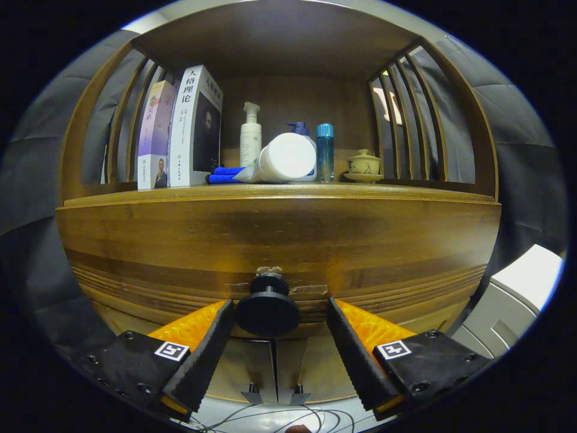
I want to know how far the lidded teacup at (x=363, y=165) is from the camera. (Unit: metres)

0.374 m

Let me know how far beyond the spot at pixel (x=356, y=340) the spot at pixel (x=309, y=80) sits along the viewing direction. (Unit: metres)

0.341 m

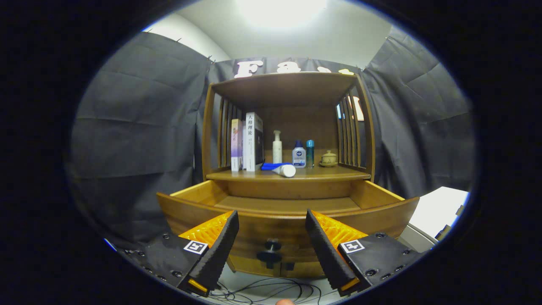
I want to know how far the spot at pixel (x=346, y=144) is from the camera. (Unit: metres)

0.570 m

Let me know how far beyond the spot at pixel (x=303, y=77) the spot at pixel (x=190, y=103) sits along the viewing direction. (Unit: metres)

0.475 m

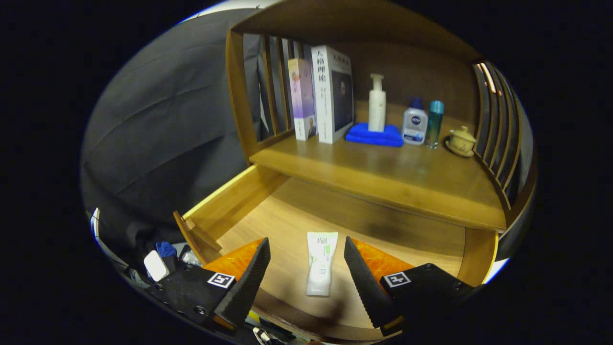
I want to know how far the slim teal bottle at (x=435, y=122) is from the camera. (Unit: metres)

0.261 m

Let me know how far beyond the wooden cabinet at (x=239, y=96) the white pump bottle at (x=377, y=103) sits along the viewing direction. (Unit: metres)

0.077 m

